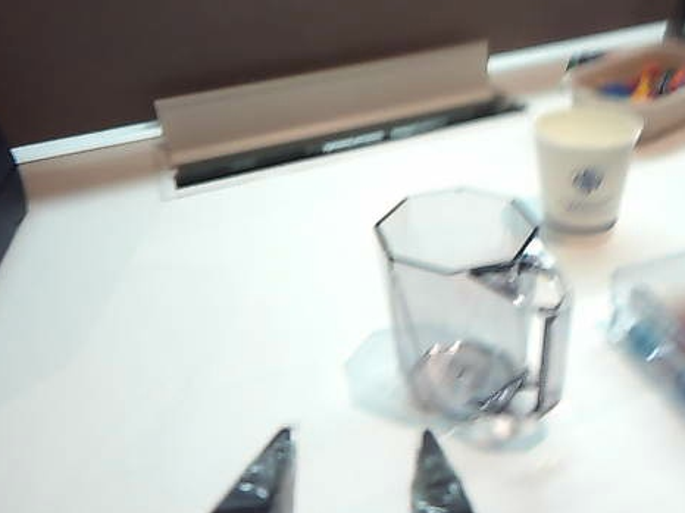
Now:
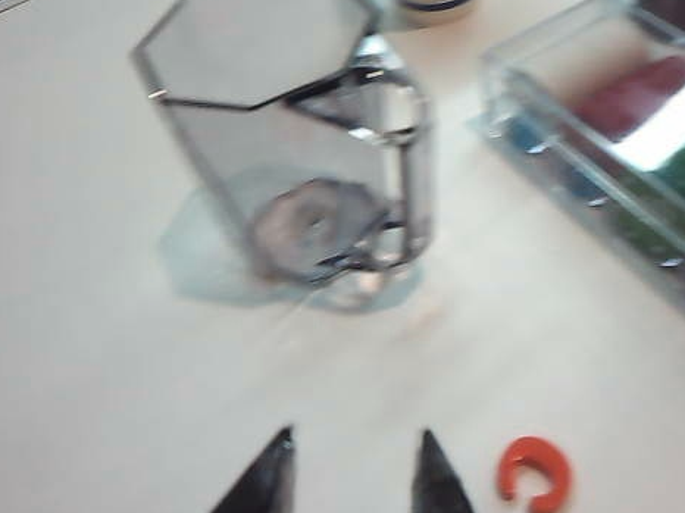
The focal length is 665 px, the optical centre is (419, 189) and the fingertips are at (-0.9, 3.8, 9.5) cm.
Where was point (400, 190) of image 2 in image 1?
[539, 356]
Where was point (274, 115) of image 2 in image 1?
[462, 281]
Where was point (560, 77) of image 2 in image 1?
[678, 301]
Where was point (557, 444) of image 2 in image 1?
out of view
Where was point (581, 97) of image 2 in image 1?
out of view
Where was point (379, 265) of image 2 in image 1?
[514, 415]
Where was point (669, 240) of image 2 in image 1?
out of view
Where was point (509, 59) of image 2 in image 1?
[634, 281]
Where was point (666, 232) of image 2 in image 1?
out of view
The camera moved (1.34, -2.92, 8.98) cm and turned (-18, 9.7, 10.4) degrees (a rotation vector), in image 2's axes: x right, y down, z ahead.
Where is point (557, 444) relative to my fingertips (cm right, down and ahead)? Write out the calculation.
In image 1: out of view, so can't triangulate
Depth by eye ≈ 22.3 cm
Right of the camera = (x - centre x) * depth / focal length = (557 - 419) * 22.3 / 665 = 4.6 cm
Down from the camera = (y - centre y) * depth / focal length = (444 - 189) * 22.3 / 665 = 8.6 cm
Offset = (right, down, depth) - fingertips = (4.6, 8.6, 22.3) - (-0.9, 3.8, 9.5) = (5.5, 4.8, 12.8) cm
Between the fingers? no
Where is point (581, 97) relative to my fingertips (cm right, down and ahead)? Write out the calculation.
In image 1: out of view, so can't triangulate
Depth by eye ≈ 27.7 cm
Right of the camera = (x - centre x) * depth / focal length = (581 - 419) * 27.7 / 665 = 6.7 cm
Down from the camera = (y - centre y) * depth / focal length = (97 - 189) * 27.7 / 665 = -3.8 cm
Offset = (right, down, depth) - fingertips = (6.7, -3.8, 27.7) - (-0.9, 3.8, 9.5) = (7.6, -7.6, 18.2) cm
Between the fingers? no
